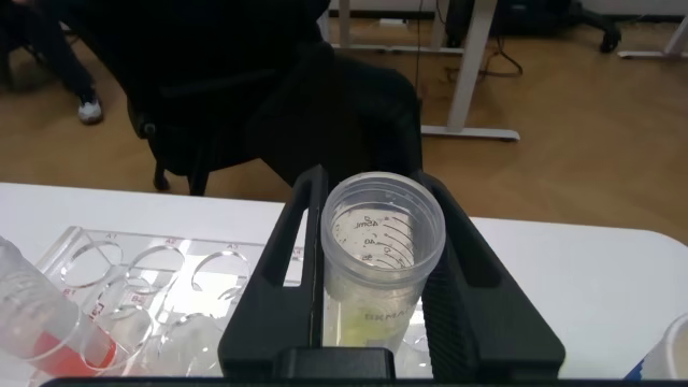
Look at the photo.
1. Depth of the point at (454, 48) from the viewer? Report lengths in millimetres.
2292 millimetres.
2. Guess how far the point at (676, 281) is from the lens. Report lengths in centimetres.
25.3 centimetres.
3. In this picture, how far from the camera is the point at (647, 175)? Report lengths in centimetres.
138.1 centimetres.
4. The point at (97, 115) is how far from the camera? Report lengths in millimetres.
1742 millimetres.
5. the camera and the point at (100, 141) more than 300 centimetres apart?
Nope.
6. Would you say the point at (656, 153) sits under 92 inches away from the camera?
Yep.
